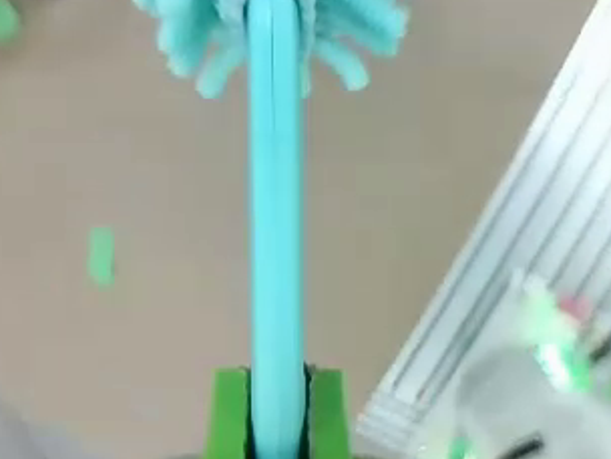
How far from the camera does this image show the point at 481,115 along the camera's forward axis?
1.851 ft

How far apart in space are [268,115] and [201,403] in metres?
0.57

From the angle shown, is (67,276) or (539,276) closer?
(67,276)

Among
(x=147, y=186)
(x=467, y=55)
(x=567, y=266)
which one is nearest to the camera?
(x=467, y=55)

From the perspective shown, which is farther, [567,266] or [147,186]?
[567,266]

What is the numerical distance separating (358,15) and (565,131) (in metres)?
0.61

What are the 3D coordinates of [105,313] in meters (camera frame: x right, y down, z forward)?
(-0.180, 0.076, 0.641)

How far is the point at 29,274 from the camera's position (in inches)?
25.21

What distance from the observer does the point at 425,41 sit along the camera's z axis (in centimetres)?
55.4

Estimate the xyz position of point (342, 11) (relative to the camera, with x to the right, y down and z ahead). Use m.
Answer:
(0.008, -0.045, 0.146)

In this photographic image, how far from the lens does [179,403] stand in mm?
659

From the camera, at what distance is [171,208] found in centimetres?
60.9

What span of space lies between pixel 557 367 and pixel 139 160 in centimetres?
44.5

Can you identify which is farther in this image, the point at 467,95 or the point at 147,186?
the point at 147,186

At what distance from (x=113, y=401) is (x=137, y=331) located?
8.2 centimetres

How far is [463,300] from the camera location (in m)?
0.76

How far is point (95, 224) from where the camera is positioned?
62.0 cm

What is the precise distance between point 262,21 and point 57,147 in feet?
1.72

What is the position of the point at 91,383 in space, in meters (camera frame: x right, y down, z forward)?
(-0.202, 0.147, 0.663)

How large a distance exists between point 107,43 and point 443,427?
1.739 feet

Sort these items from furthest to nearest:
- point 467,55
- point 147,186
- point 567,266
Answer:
point 567,266
point 147,186
point 467,55

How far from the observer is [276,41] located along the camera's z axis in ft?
0.41

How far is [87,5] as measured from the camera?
57.2cm
